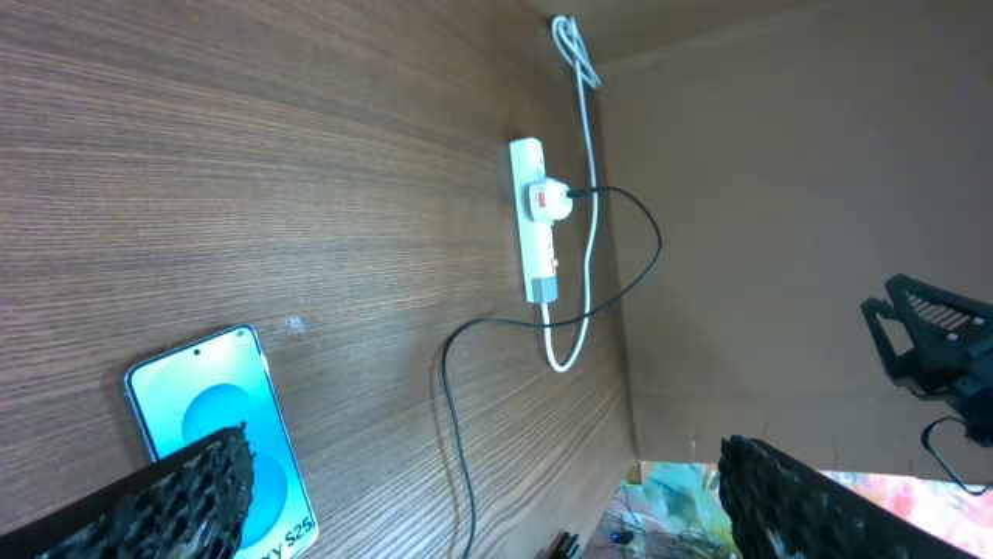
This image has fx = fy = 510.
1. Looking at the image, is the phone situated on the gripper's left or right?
left
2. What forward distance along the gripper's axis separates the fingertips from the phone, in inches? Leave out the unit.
5.4
